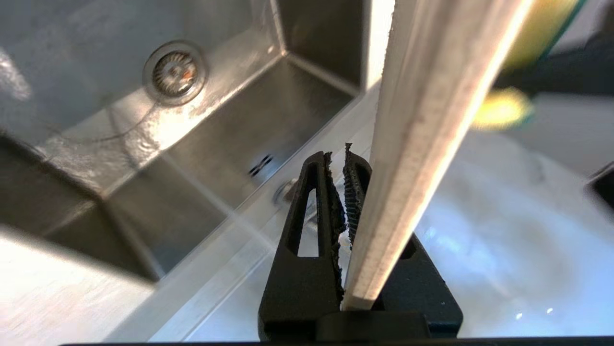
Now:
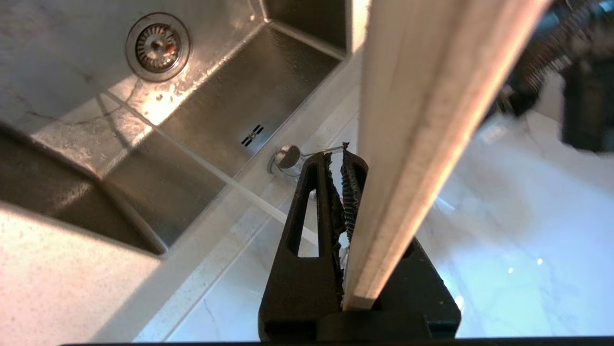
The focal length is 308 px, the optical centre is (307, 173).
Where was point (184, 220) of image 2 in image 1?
[183, 247]
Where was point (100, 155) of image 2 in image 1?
[106, 174]
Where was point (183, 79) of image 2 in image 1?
[198, 104]
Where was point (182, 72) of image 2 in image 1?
[197, 97]
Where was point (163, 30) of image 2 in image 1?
[182, 57]
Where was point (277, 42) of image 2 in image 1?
[292, 75]
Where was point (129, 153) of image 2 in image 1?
[136, 174]
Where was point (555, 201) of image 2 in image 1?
[572, 256]
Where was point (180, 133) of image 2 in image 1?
[188, 159]
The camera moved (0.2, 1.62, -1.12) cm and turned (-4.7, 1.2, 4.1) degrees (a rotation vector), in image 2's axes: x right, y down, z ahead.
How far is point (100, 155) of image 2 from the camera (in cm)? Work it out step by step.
In image 1: (106, 174)
Lens distortion: small
With the camera's turn undone = (106, 174) rotated by (4.7, -1.2, -4.1) degrees = (96, 163)
Disparity in y = 163 - 155 = 8 px, too small to triangulate
Depth ≈ 53.0 cm
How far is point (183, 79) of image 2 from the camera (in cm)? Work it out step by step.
In image 1: (198, 104)
Lens distortion: small
With the camera's turn undone = (198, 104) rotated by (4.7, -1.2, -4.1) degrees = (183, 85)
Disparity in y = 85 - 79 = 6 px, too small to triangulate
Depth ≈ 58.7 cm
